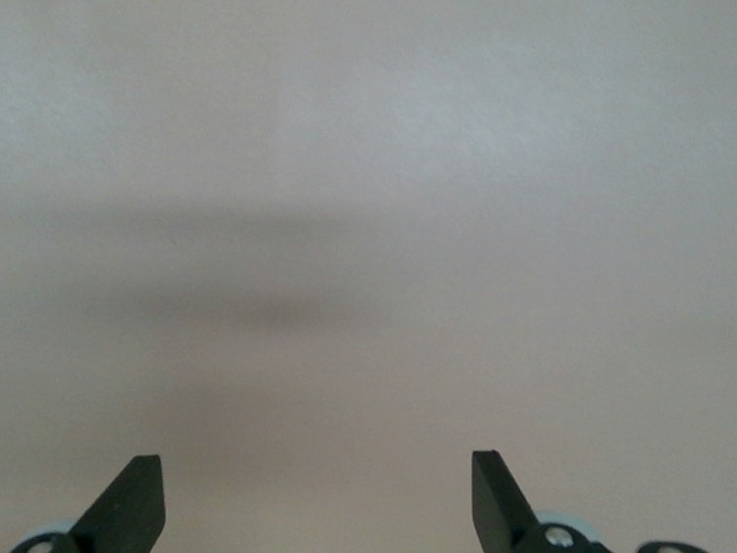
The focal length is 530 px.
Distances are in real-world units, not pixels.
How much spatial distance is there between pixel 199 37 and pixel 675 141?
50.8 cm

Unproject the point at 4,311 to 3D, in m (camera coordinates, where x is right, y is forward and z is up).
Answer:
(-0.416, 0.585, -0.039)

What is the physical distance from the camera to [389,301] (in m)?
0.586

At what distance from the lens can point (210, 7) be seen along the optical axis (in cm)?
52.2

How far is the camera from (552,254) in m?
0.575

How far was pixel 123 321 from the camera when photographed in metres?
0.588

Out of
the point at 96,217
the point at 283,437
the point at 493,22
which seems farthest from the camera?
the point at 283,437

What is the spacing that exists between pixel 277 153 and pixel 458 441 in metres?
0.388

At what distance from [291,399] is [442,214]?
0.891 ft

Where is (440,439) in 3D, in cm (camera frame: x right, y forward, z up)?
(8.5, 62.1, -19.2)

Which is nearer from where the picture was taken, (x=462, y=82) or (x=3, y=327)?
(x=462, y=82)

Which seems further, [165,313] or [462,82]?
[165,313]

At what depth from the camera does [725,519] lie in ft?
2.104

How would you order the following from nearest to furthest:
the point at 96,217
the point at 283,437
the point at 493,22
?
the point at 493,22 → the point at 96,217 → the point at 283,437

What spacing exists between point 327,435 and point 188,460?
17.0 cm

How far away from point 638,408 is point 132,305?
592 mm

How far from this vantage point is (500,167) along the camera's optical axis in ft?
1.823

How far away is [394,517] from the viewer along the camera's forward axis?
64.2 centimetres

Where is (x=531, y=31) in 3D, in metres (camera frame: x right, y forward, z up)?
(0.166, 0.529, 0.249)

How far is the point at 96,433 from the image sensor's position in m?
0.616

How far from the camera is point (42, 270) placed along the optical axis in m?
0.575

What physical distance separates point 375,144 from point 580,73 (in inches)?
8.73

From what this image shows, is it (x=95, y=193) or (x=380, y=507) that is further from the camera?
(x=380, y=507)
